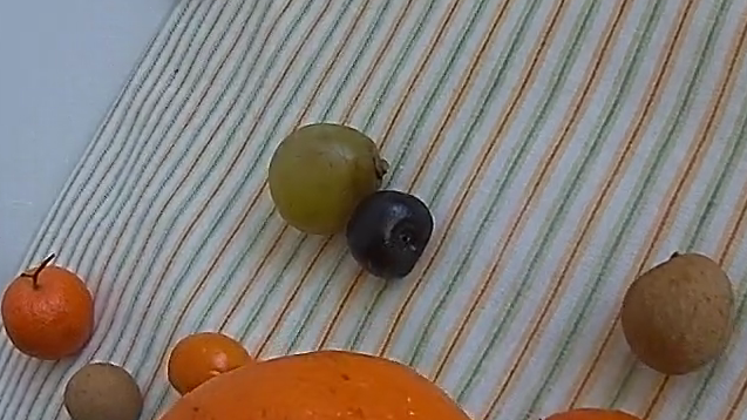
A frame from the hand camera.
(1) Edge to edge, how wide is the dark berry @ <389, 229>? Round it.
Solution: Roughly 2 centimetres.
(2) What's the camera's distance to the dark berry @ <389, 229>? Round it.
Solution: Roughly 19 centimetres.
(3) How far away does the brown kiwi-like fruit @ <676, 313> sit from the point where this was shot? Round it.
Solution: I'd say 14 centimetres.
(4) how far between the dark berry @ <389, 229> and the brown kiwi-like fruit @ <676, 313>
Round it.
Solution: approx 8 centimetres
